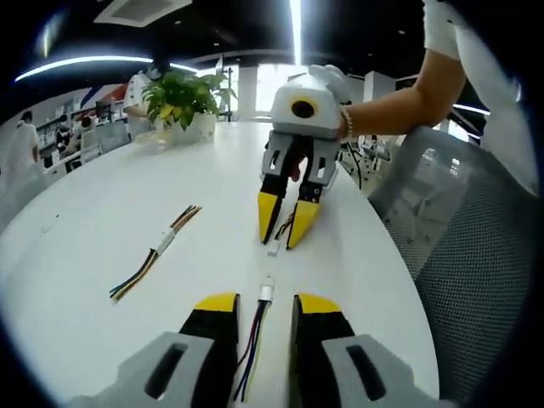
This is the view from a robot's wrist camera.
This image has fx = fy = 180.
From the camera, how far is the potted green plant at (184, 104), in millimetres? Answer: 504mm, roughly.
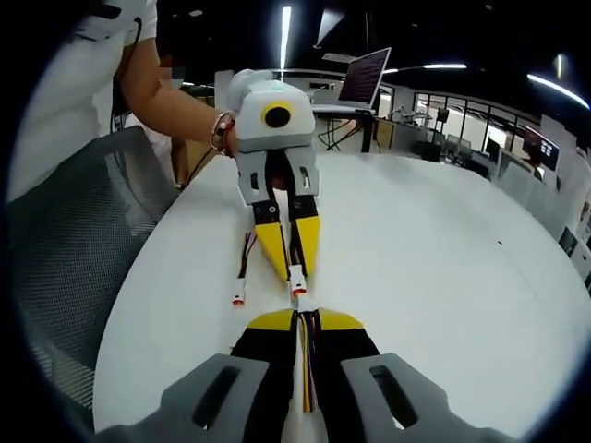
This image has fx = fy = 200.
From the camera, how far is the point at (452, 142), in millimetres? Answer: 3311mm, roughly.
